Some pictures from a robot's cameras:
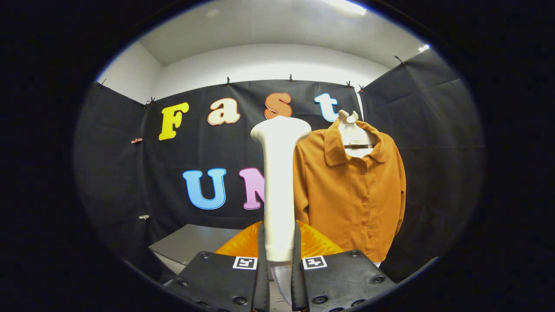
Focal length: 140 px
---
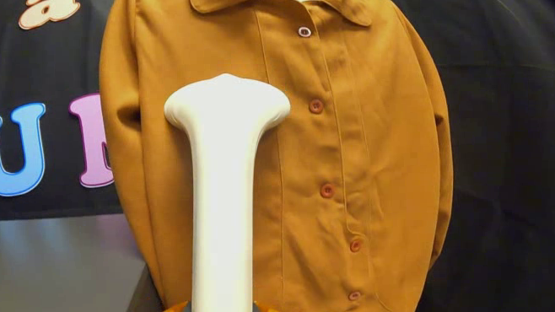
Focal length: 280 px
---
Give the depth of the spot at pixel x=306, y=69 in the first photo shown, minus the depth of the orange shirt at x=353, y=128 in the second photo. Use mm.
736 millimetres
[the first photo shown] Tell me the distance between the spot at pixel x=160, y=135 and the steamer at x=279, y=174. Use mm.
Approximately 1152 millimetres
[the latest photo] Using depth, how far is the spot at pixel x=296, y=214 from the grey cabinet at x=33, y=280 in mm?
Approximately 304 millimetres
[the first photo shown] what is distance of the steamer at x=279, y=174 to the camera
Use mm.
Approximately 136 millimetres
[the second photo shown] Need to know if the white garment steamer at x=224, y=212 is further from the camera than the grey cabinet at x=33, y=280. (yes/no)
No
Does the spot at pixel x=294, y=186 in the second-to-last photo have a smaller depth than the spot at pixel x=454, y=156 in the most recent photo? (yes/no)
Yes
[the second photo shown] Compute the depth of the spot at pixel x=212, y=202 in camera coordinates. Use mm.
Approximately 131 millimetres
